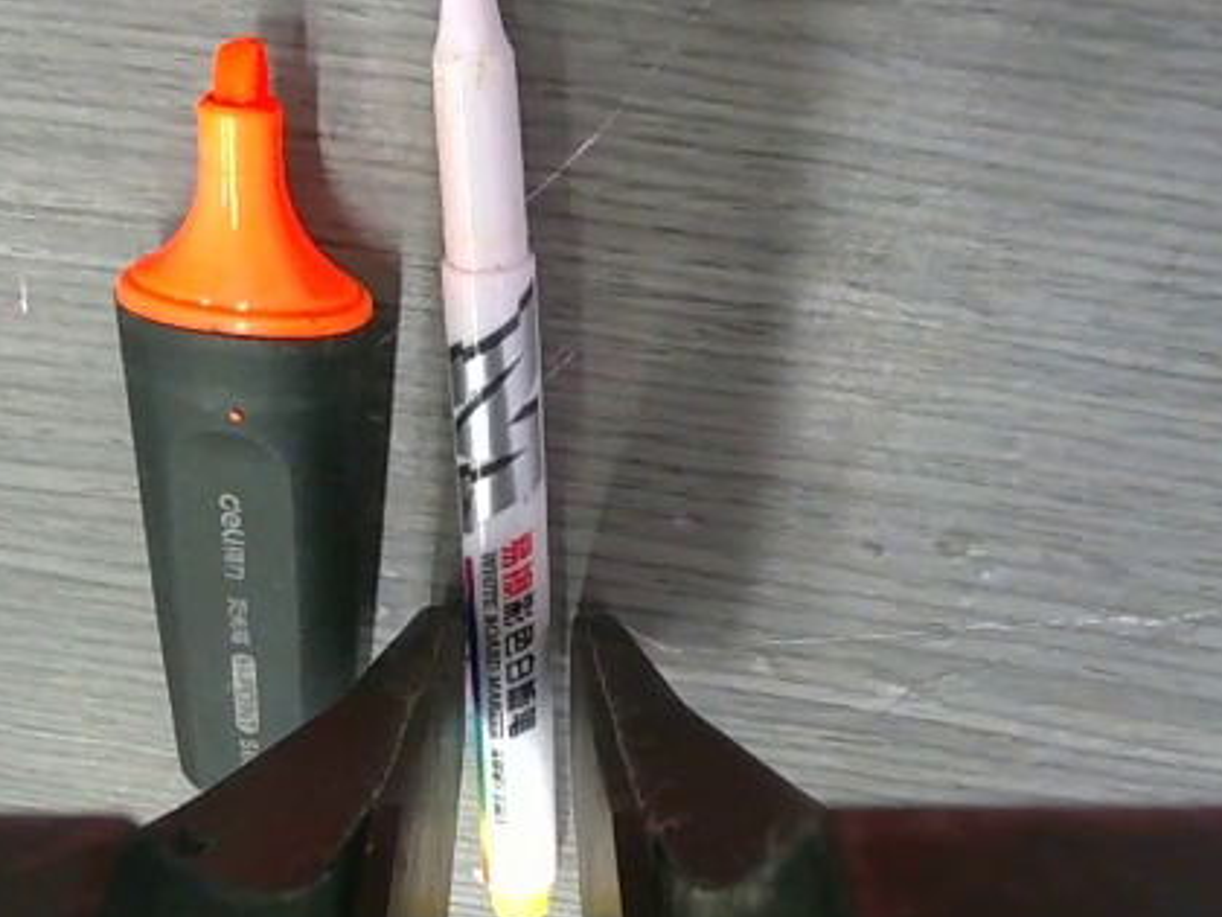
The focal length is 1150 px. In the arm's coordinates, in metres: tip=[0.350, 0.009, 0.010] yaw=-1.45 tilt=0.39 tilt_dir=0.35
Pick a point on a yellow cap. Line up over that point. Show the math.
Yellow cap: at (530, 906)
Where the gripper would land: (514, 636)
Gap right in the picture ≈ 0.003 m
Gap up in the picture ≈ -0.043 m
Picture right, in the arm's axes = (cos(yaw), sin(yaw)) = (cos(-1.45), sin(-1.45)) = (0.121, -0.993)
Picture up, in the arm's axes = (-sin(yaw), cos(yaw)) = (0.993, 0.121)
Move = gap right × picture right + gap up × picture up = 0.003 × (0.121, -0.993) + (-0.043) × (0.993, 0.121) = (-0.042, -0.008) m
New position = tip + move = (0.350, 0.009) + (-0.042, -0.008) = (0.308, 0.001) m
Length of the move = √((-0.042)² + (-0.008)²) = 0.043 m
Already lined up (within 0.02 m)? 0.043 ≥ 0.02, so no
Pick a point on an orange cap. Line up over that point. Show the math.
Orange cap: at (240, 269)
Where the gripper would land: (514, 636)
Gap right in the picture ≈ -0.025 m
Gap up in the picture ≈ 0.052 m
Picture right, in the arm's axes = (cos(yaw), sin(yaw)) = (cos(-1.45), sin(-1.45)) = (0.121, -0.993)
Picture up, in the arm's axes = (-sin(yaw), cos(yaw)) = (0.993, 0.121)
Move = gap right × picture right + gap up × picture up = -0.025 × (0.121, -0.993) + 0.052 × (0.993, 0.121) = (0.049, 0.031) m
New position = tip + move = (0.350, 0.009) + (0.049, 0.031) = (0.399, 0.040) m
Length of the move = √(0.049² + 0.031²) = 0.058 m
Already lined up (within 0.02 m)? 0.058 ≥ 0.02, so no
